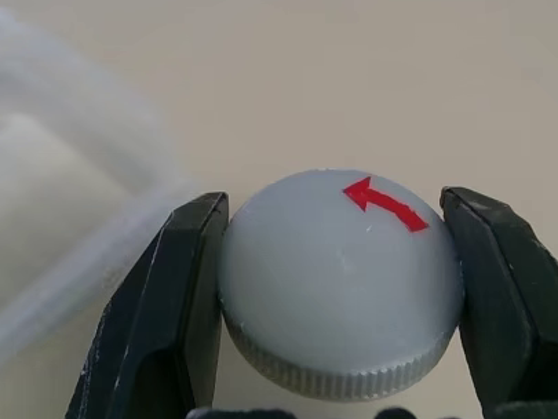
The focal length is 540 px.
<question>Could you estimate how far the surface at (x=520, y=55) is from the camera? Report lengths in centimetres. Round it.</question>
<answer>26 centimetres</answer>
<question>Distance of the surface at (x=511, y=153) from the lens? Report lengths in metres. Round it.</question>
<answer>0.22 metres</answer>
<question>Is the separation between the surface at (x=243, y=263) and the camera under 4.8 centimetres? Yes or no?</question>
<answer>No</answer>
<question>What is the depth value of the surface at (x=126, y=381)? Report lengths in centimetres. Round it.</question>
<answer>7 centimetres</answer>
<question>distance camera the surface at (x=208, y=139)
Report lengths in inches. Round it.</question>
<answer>9 inches</answer>
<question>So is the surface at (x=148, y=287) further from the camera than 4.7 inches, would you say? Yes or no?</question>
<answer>No</answer>
